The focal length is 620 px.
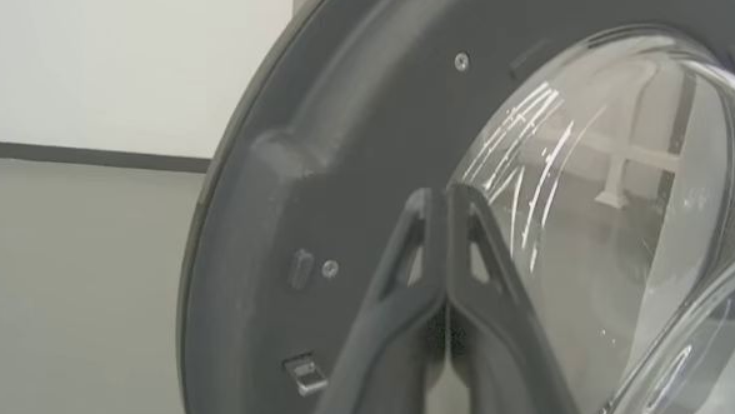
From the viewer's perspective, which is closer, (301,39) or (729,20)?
(301,39)

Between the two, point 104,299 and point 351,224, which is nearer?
point 351,224

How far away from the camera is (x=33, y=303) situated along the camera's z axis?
1.022 meters

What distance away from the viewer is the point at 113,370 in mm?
900

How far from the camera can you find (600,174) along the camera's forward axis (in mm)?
278

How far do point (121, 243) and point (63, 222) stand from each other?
0.491 ft

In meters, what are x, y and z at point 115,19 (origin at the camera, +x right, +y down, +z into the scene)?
(-0.539, -0.402, 1.331)

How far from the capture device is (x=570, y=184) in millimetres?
272

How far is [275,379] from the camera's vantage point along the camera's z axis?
264mm

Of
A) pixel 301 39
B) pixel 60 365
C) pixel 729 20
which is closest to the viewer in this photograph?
pixel 301 39

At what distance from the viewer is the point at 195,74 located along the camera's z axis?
139.6 centimetres

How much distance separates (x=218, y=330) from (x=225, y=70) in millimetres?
1227

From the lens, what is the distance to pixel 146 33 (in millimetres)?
1350

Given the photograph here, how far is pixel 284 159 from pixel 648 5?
0.200 m

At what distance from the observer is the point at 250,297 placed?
24.5 centimetres

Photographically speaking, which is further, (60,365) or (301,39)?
(60,365)

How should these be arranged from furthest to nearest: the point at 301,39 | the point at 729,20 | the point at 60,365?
the point at 60,365 → the point at 729,20 → the point at 301,39

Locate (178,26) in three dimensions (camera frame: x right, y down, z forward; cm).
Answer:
(-41.4, -39.3, 135.1)

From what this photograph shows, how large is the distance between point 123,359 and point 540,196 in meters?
0.794

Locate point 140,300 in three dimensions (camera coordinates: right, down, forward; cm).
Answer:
(-35.0, 14.1, 104.0)

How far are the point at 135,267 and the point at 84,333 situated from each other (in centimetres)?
18.3

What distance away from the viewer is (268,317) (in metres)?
0.250

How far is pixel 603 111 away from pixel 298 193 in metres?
0.145
